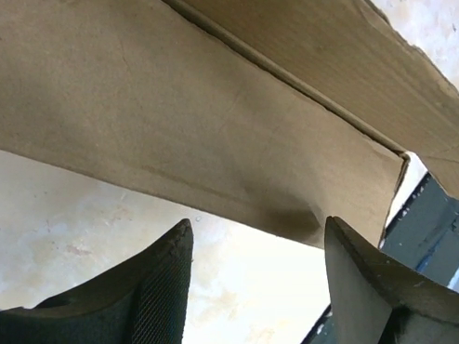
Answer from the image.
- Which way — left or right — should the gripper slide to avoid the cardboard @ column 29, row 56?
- right
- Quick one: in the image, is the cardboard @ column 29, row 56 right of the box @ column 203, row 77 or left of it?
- left
